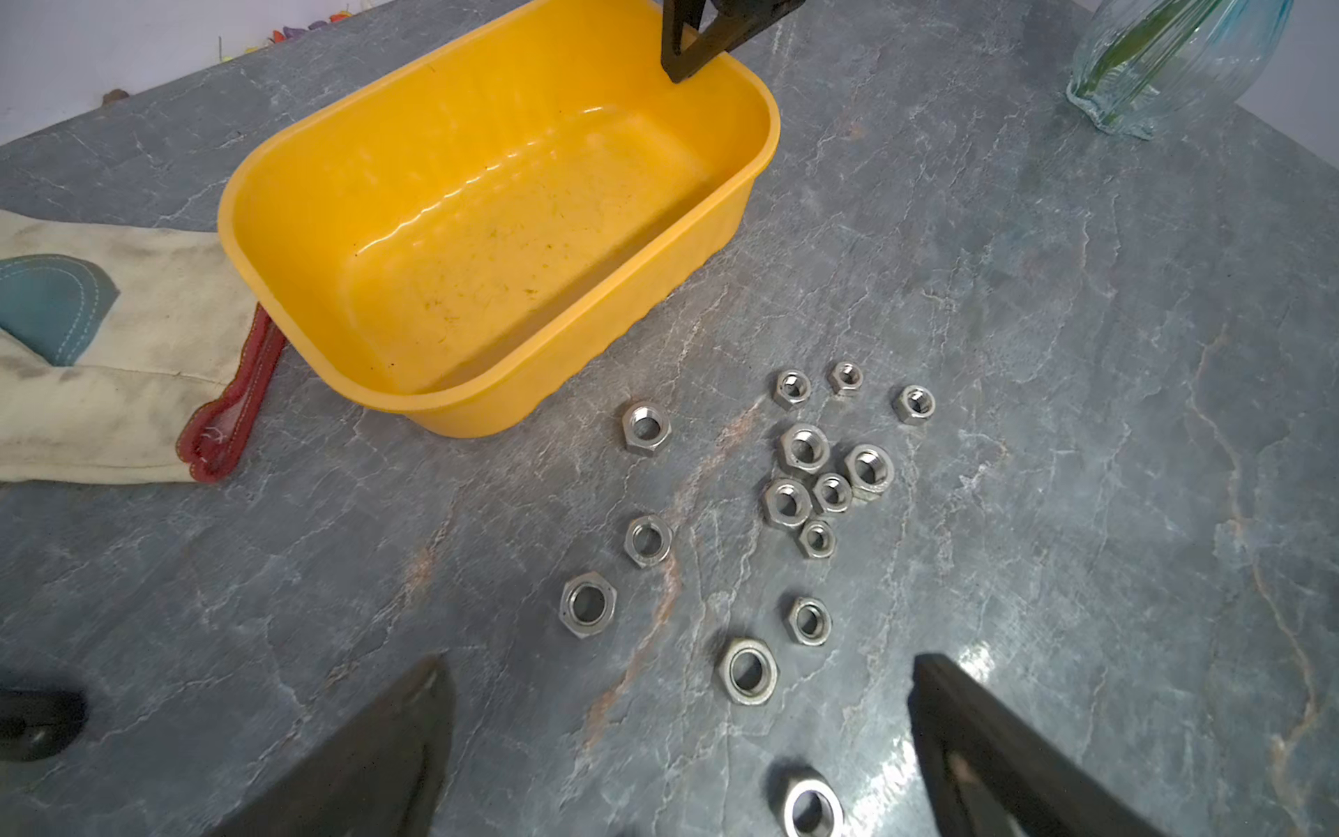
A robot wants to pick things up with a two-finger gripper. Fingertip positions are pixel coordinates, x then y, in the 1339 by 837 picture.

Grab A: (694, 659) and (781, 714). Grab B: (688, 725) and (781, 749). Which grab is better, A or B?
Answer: A

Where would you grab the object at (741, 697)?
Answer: [[729, 732], [755, 611]]

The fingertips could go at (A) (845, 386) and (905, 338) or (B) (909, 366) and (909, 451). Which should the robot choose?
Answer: B

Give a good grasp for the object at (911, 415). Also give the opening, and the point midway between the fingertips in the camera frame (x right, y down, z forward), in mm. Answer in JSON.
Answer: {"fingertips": [[886, 378], [938, 437]], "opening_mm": 40, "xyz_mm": [131, -3, 262]}

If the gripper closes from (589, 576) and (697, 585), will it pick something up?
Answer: No

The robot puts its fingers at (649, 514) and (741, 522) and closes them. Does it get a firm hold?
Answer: No

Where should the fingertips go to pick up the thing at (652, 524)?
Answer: [[604, 536], [691, 548]]

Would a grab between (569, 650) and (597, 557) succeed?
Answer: Yes

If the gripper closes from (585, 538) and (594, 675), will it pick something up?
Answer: Yes

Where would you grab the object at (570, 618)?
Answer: [[582, 540], [594, 674]]

